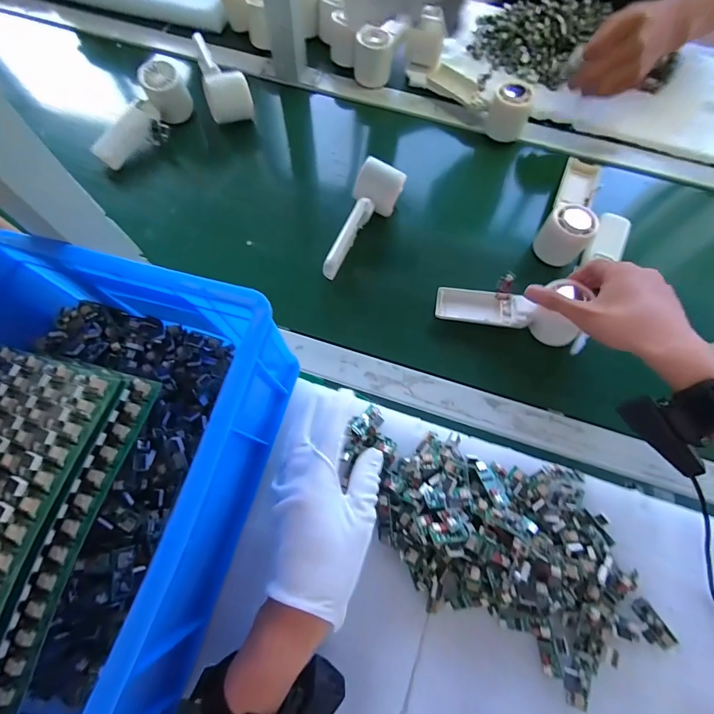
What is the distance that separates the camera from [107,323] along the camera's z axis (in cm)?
35.7

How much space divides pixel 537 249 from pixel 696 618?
406 millimetres

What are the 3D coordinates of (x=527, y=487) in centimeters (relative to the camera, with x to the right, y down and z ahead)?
(15.3, 11.7, 32.6)

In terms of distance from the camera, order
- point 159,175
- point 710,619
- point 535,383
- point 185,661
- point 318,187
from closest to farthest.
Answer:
point 185,661, point 710,619, point 535,383, point 159,175, point 318,187

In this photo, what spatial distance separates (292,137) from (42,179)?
501 millimetres

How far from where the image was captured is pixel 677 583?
0.318m

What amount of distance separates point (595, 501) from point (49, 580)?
423mm

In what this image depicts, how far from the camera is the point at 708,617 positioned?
12.24 inches

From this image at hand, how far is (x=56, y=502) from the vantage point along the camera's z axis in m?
0.226

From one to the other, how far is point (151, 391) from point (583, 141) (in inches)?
26.35

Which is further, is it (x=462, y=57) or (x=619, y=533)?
(x=462, y=57)

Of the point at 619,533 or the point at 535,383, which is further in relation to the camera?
the point at 535,383

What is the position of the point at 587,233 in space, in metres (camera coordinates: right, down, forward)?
(0.272, -0.146, 0.429)

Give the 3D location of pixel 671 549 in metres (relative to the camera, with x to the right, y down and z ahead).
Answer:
(0.282, 0.173, 0.326)

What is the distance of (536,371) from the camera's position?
17.31 inches

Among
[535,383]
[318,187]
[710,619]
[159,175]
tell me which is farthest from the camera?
[318,187]

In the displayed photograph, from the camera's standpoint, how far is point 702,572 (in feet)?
1.046

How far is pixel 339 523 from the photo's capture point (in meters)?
0.258

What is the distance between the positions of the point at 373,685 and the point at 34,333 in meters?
0.433

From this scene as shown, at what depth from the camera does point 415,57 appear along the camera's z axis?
1.912 ft

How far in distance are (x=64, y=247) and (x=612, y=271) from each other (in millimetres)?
474

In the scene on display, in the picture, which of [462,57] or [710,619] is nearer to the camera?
[710,619]

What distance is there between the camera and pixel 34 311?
33.8cm
